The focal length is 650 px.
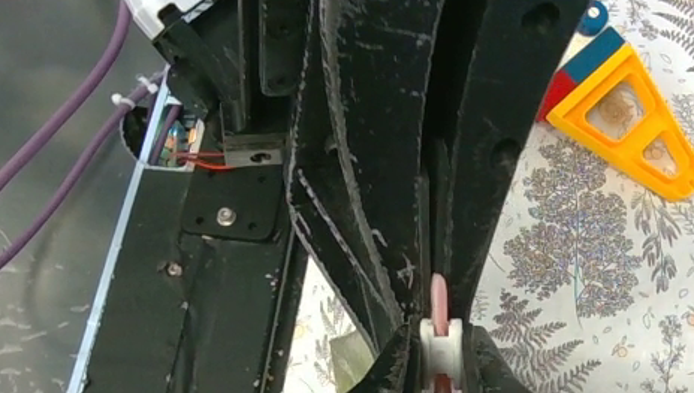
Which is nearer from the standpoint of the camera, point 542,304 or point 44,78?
point 542,304

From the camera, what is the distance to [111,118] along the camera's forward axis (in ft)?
1.824

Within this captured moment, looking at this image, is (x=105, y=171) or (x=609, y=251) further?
(x=105, y=171)

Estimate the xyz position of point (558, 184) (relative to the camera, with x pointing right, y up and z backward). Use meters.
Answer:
(0.172, 0.010, -0.509)

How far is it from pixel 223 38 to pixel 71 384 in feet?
0.856

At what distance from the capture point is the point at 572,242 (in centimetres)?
48.7

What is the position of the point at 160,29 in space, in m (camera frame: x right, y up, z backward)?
(-0.107, 0.097, -0.413)

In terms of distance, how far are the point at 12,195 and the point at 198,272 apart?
161 mm

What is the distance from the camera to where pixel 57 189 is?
539 mm

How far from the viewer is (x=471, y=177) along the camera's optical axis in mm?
145

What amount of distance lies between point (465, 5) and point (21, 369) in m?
0.458

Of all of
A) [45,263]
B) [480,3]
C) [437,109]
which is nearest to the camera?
[480,3]

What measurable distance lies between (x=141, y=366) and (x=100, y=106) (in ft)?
0.728

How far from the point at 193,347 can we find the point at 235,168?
0.465 feet

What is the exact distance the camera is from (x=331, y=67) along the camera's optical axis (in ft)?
0.412

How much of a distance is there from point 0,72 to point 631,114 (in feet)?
1.738

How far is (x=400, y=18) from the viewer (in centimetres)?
11.9

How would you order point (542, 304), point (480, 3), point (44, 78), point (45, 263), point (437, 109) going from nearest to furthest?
point (480, 3), point (437, 109), point (542, 304), point (45, 263), point (44, 78)

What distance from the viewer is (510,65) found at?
12.9 cm

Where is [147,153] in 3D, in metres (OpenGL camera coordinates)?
(-0.156, 0.033, -0.550)

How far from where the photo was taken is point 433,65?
0.463ft

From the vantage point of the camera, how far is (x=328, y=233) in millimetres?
189

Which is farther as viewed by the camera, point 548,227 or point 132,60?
point 132,60
